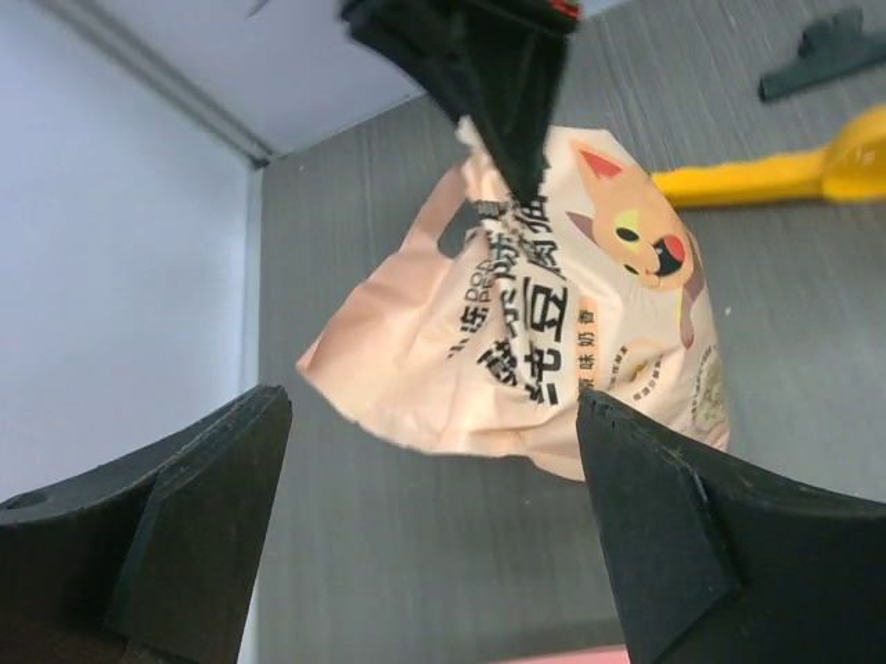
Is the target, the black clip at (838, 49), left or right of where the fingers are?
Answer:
right
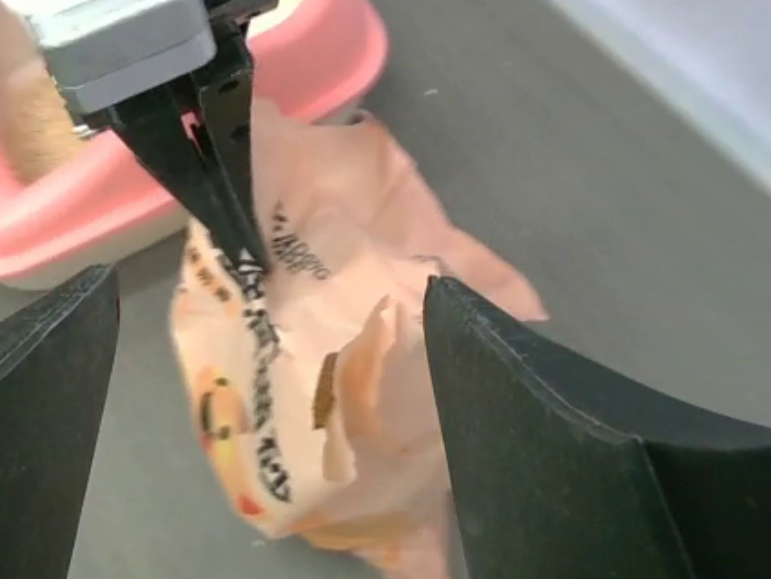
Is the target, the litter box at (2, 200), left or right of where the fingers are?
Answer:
left
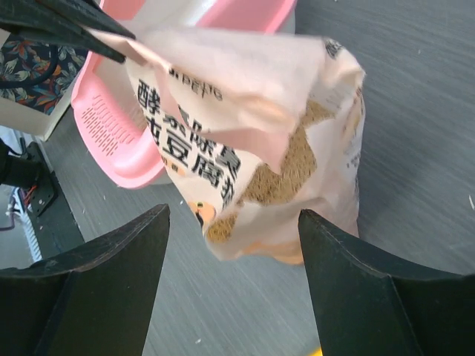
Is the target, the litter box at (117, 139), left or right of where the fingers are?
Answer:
left
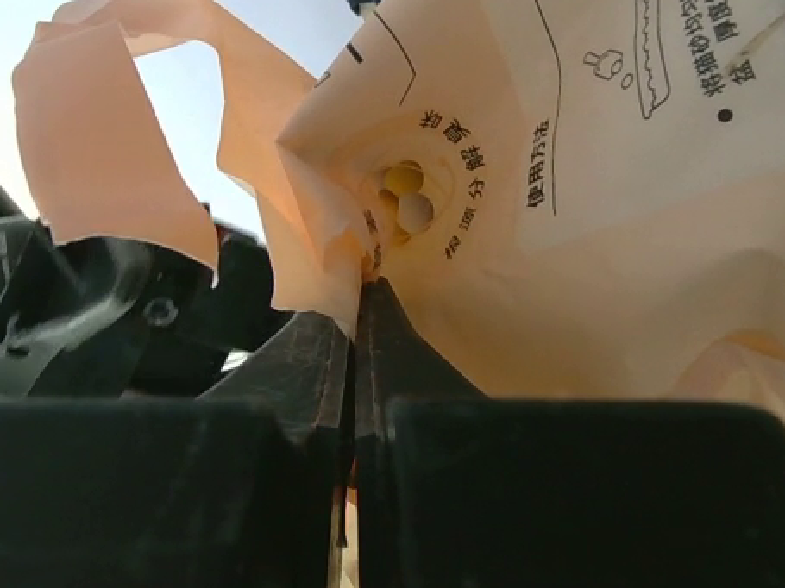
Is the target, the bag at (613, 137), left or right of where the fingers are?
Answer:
right
